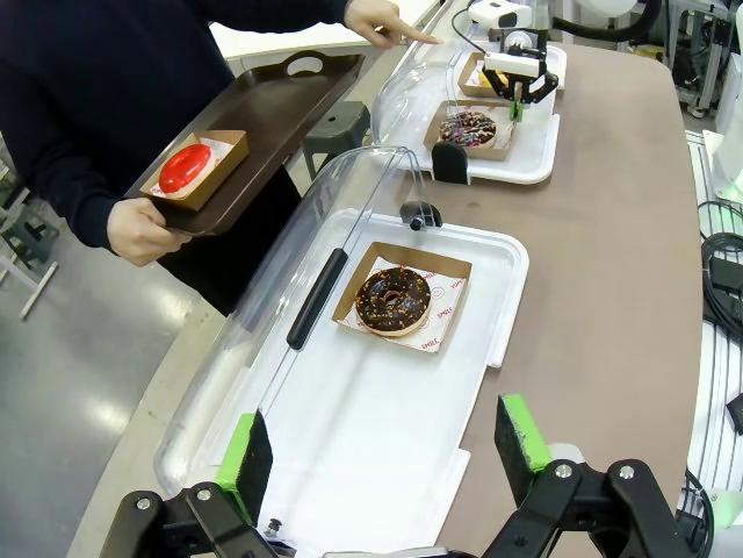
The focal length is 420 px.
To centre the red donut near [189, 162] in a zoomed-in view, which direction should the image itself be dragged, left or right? right
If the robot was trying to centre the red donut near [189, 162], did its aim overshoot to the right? yes
